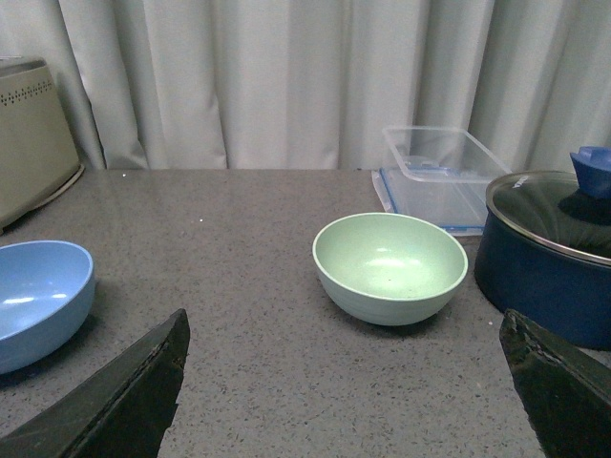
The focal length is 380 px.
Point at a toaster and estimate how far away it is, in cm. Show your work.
Position in the image: (39, 157)
Endpoints: (42, 58), (42, 204)
Apparent span = 204 − 58 = 146 px
True span ≈ 21.4 cm
Depth = focal length × true span ÷ apparent span = 380 × 21.4 ÷ 146 = 55.7 cm
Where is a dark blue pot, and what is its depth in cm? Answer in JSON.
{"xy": [560, 290], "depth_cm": 30.5}
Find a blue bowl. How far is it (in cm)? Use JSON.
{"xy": [48, 281], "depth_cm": 36.6}
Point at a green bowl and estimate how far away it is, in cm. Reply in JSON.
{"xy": [391, 267], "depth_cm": 39.9}
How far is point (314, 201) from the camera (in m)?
0.569
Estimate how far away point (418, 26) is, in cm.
55.3
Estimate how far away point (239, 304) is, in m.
0.372
